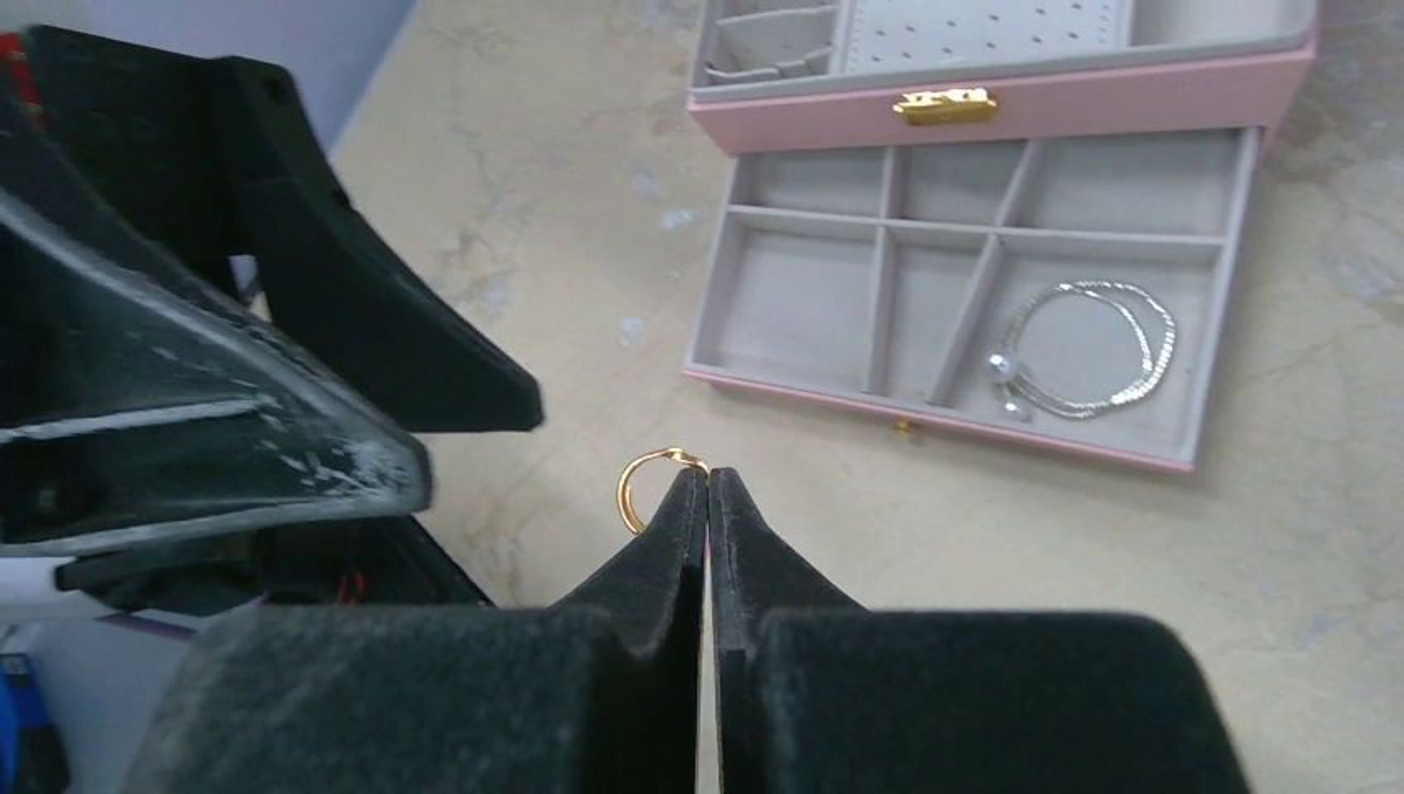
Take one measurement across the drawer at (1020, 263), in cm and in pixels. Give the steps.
Physical size ≈ 21.8 cm
Edge pixels: (723, 208), (1226, 302)
Size in the image = √((1226 − 723)² + (302 − 208)²) = 512 px
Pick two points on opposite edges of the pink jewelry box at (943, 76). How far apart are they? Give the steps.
Physical size ≈ 22.6 cm
Edge pixels: (691, 76), (1303, 76)
Size in the image = 1303 − 691 = 612 px
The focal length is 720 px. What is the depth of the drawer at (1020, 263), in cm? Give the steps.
Distance = focal length × physical size ÷ size in the image = 720 × 21.8 ÷ 512 = 30.7 cm
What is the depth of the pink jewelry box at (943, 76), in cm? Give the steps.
Distance = focal length × physical size ÷ size in the image = 720 × 22.6 ÷ 612 = 26.6 cm
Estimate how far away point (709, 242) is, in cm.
40.1
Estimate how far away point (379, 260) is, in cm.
18.3
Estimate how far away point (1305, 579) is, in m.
0.26
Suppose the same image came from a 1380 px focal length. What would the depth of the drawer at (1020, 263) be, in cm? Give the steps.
Distance = focal length × physical size ÷ size in the image = 1380 × 21.8 ÷ 512 = 58.8 cm
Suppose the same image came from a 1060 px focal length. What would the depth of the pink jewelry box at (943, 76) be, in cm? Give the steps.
Distance = focal length × physical size ÷ size in the image = 1060 × 22.6 ÷ 612 = 39.1 cm
